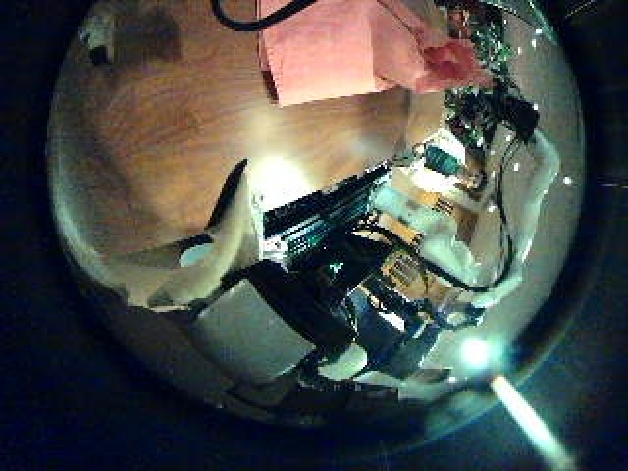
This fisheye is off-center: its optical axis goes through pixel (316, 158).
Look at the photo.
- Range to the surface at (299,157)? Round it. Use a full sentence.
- By my estimate, the surface at (299,157) is 19cm from the camera.
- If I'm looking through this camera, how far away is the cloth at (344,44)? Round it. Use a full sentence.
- From where the picture was taken, the cloth at (344,44) is about 15cm away.
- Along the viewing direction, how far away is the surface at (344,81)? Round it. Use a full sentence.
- The image puts the surface at (344,81) at a depth of 17cm.
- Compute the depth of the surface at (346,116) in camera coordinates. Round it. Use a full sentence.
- The camera is separated from the surface at (346,116) by 22cm.
